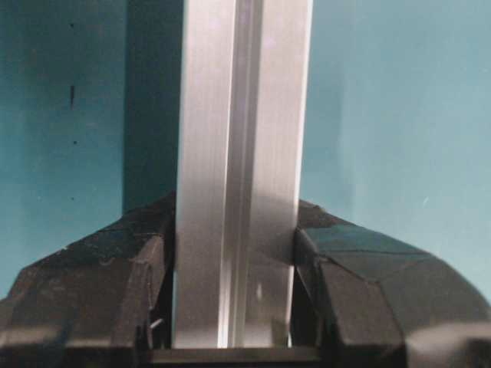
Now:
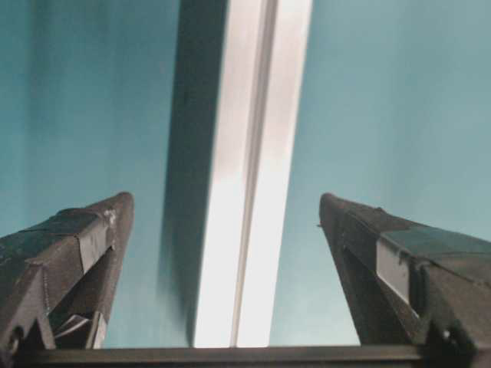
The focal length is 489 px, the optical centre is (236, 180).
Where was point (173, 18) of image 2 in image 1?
out of view
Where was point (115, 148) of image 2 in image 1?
out of view
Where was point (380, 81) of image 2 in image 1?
[365, 46]
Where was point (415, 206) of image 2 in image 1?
[419, 224]
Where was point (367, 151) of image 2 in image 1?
[348, 149]
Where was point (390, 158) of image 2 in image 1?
[382, 157]
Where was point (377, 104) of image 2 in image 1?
[361, 80]
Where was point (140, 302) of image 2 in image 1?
out of view
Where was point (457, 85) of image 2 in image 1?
[475, 49]
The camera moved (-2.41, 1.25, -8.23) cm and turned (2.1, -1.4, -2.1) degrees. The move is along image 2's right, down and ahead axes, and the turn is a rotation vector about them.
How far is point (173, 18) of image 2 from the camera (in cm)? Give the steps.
Match in image 1: out of view, so can't triangulate
Estimated depth: about 24.9 cm
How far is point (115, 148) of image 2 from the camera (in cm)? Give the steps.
Match in image 1: out of view, so can't triangulate
Estimated depth: about 25.5 cm
